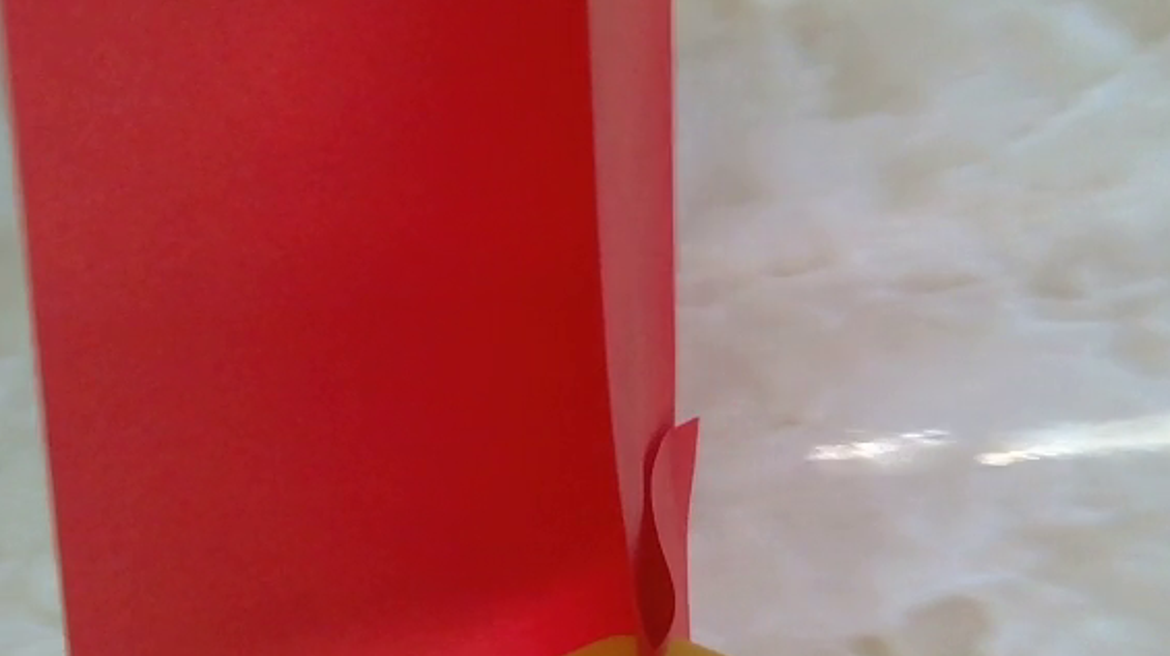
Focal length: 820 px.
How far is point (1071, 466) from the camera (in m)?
0.23
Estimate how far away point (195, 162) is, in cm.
23.7
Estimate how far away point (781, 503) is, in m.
0.24
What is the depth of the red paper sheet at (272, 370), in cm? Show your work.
Physical span ≈ 19.2 cm
Endpoints: (44, 379), (671, 356)
Apparent span = √((671 - 44)² + (379 - 356)²) = 627 px
Depth = focal length × physical span / apparent span = 820 × 19.2 / 627 = 25.1 cm
